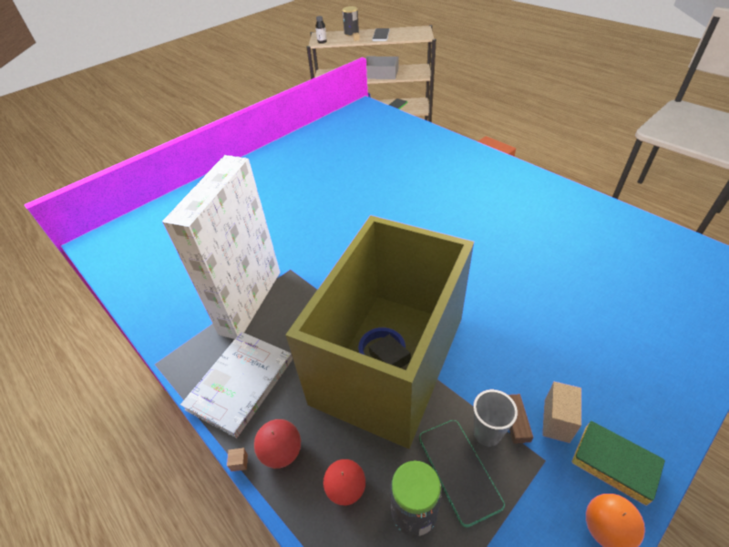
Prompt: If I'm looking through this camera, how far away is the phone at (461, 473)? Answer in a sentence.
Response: The phone at (461, 473) sits 71.8 cm from the camera.

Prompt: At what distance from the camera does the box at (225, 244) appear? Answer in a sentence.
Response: The camera sees the box at (225, 244) at a depth of 81.9 cm.

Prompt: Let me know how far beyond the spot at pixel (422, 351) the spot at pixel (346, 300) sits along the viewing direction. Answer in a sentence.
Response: Along the depth axis, the spot at pixel (346, 300) lies beyond the spot at pixel (422, 351) by 18.7 cm.

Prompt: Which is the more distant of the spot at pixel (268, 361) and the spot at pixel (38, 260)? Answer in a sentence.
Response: Depth comparison of the spot at pixel (268, 361) and the spot at pixel (38, 260): the farther is the spot at pixel (38, 260).

